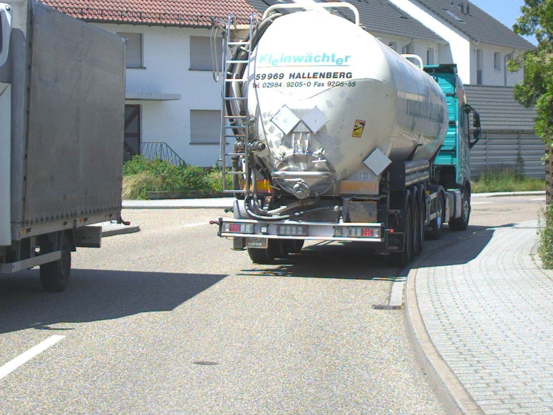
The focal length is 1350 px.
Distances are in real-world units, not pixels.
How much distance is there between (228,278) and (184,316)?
4695 millimetres

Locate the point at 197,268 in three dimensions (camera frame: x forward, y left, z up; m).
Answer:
(20.29, 1.19, -0.90)

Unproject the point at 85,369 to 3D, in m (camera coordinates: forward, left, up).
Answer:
(10.25, 1.45, -1.22)

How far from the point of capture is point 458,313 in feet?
45.2

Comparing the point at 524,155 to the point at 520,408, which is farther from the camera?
the point at 524,155

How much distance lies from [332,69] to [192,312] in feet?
17.5

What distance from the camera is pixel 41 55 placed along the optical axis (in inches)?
540

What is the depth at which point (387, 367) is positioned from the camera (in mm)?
10777

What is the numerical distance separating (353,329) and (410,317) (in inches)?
58.4

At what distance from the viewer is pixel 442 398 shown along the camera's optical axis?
30.7 ft

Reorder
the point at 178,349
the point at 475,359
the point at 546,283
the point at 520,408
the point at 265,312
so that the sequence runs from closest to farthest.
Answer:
the point at 520,408 → the point at 475,359 → the point at 178,349 → the point at 265,312 → the point at 546,283

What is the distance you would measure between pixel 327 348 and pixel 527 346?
1.75m

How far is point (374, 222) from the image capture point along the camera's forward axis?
18497 mm

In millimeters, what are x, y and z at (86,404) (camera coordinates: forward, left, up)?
(8813, 1242, -1276)

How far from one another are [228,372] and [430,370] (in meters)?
1.61

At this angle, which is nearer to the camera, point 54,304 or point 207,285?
point 54,304

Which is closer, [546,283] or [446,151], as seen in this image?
[546,283]

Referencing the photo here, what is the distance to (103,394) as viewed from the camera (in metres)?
9.18

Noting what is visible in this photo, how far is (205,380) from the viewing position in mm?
9928

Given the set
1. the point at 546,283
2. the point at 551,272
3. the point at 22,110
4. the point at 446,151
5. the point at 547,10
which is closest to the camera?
the point at 22,110

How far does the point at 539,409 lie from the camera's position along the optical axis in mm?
8167

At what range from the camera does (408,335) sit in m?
12.8

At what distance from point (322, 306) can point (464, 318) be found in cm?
241
